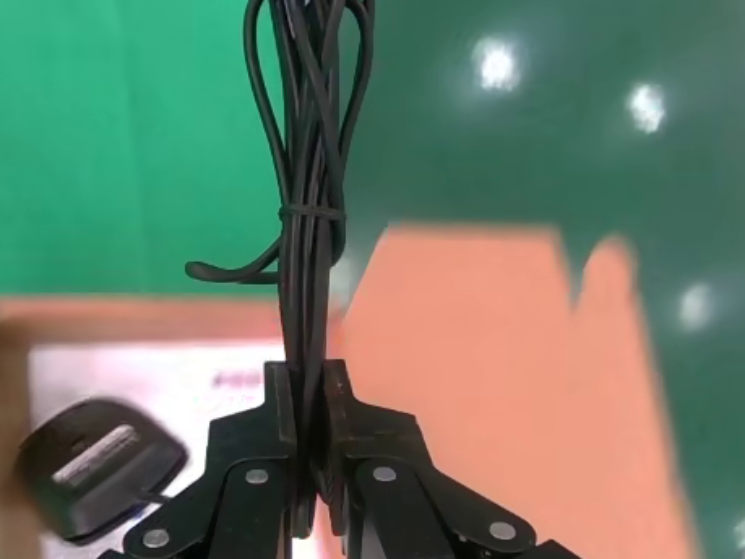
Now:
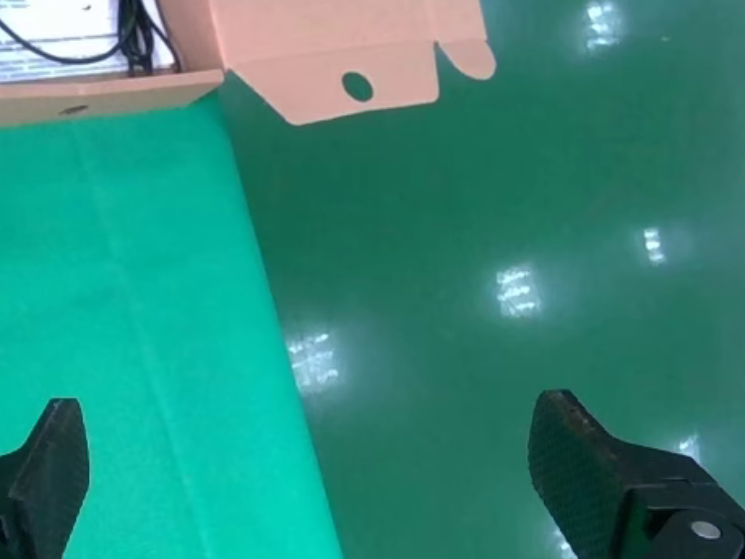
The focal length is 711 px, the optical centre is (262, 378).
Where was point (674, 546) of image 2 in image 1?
on the gripper
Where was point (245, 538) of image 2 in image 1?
out of view
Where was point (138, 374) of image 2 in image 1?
out of view
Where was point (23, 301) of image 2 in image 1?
out of view
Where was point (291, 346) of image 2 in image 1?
out of view
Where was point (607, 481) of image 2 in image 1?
on the gripper
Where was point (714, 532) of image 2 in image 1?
on the gripper
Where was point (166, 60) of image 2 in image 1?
out of view
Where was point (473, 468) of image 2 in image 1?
out of view
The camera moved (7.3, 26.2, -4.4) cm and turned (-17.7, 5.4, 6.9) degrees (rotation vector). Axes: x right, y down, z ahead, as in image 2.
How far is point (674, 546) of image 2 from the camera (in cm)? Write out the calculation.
In image 1: it moves with the camera, so can't triangulate
Depth ≈ 9.5 cm
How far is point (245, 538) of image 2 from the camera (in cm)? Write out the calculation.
In image 1: out of view, so can't triangulate
Depth ≈ 48.3 cm
